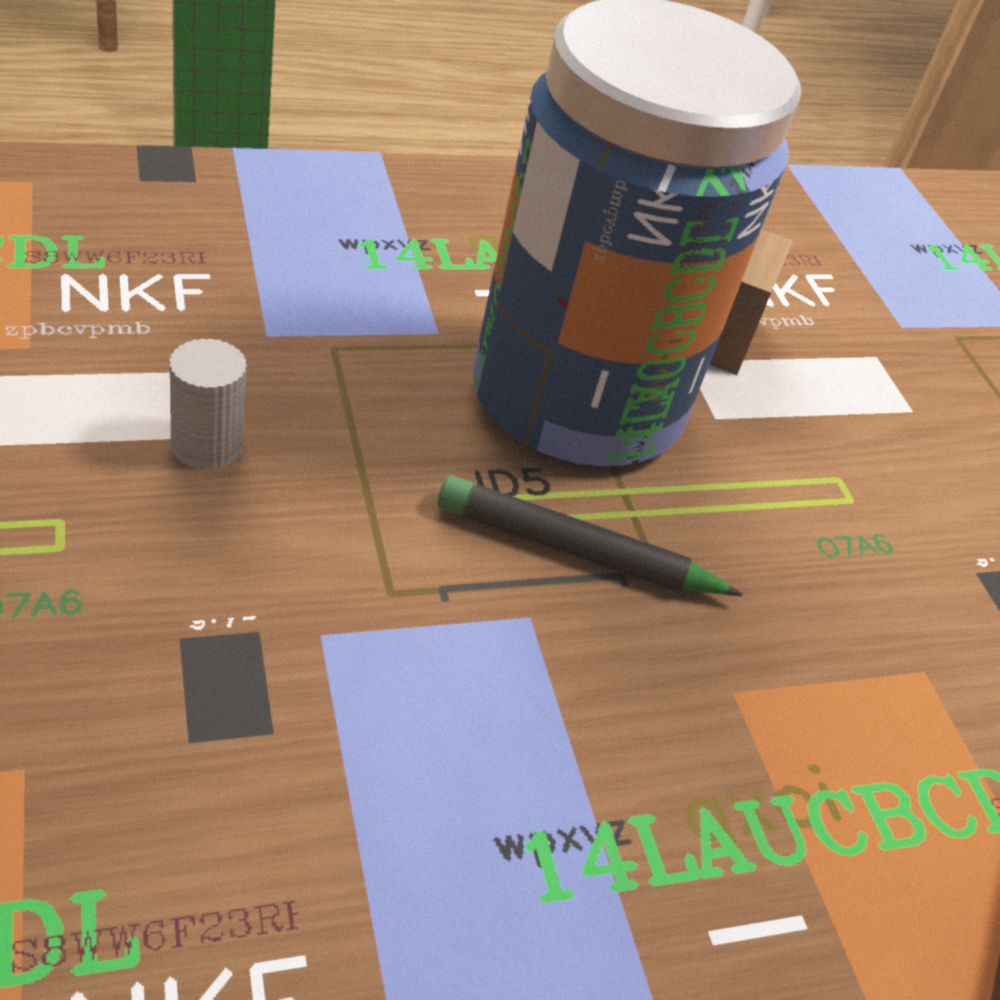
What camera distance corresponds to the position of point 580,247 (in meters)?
0.334

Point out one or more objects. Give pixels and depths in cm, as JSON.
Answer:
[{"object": "pen", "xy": [578, 537], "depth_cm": 35.9}]

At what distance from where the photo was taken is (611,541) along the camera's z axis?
0.358 m

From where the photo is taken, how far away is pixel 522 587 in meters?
0.354

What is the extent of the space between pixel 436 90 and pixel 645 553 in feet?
5.567

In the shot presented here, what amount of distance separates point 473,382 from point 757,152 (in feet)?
0.404

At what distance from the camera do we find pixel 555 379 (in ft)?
1.200

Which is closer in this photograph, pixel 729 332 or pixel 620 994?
pixel 620 994

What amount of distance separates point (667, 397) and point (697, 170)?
0.253 feet

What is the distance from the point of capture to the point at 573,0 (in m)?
2.239

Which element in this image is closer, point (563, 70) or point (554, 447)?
point (563, 70)

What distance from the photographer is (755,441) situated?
41.8 cm

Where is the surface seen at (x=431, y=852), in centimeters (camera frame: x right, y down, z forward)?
(-1.6, 8.3, 29.2)

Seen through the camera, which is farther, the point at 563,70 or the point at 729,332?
the point at 729,332

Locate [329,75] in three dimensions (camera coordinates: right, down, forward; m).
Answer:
(-0.260, -0.648, 1.892)

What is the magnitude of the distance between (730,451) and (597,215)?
11.6cm

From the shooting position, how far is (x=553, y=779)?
0.311m

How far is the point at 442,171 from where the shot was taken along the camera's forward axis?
50.0 cm
